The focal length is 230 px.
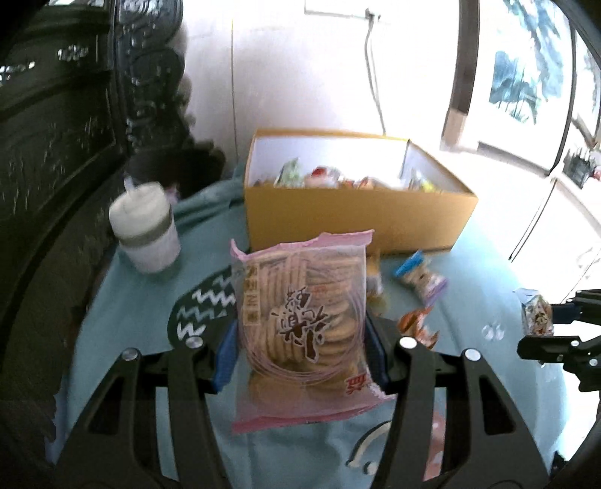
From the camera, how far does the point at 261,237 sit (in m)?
0.27

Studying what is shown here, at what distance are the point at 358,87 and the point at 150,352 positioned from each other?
533 millimetres

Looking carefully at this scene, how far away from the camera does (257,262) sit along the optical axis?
108mm

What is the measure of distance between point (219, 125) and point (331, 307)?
43.0 centimetres

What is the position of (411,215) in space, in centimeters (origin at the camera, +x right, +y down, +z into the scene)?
(14.0, -3.1, 26.7)

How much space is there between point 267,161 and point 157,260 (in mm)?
276

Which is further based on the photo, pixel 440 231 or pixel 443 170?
pixel 443 170

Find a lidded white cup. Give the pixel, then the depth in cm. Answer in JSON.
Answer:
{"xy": [145, 230], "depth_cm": 21.4}

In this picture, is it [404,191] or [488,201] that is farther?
[488,201]

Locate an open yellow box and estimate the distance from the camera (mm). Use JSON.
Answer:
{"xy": [353, 216], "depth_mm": 257}

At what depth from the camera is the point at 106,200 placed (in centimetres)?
26.3

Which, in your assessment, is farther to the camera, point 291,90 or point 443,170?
point 291,90

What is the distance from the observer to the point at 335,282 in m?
0.10

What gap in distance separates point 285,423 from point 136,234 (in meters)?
0.23

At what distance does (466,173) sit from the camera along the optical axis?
1.668ft

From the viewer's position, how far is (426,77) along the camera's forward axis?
13.48 inches

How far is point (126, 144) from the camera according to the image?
30.7 cm

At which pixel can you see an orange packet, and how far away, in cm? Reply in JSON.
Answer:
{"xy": [417, 325], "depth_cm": 20.8}

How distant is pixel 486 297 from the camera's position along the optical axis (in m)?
0.26

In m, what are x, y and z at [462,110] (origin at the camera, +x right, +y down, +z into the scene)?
(0.353, -0.282, 0.352)
